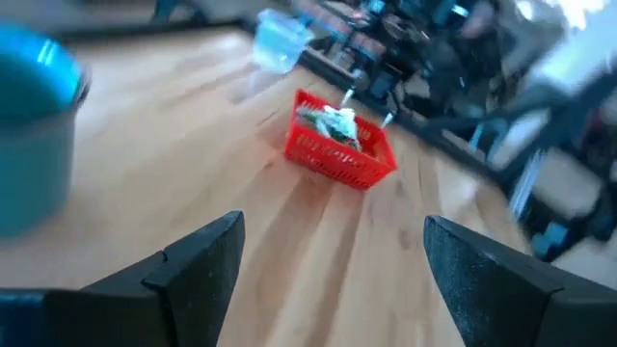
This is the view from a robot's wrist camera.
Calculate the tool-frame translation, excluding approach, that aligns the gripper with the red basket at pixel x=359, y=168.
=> It's 0.051 metres to the right and 0.073 metres down in the gripper's frame.
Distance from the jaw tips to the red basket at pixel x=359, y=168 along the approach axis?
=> 0.289 metres ahead.
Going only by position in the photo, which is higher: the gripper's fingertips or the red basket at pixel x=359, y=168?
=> The red basket at pixel x=359, y=168 is higher in the photo.
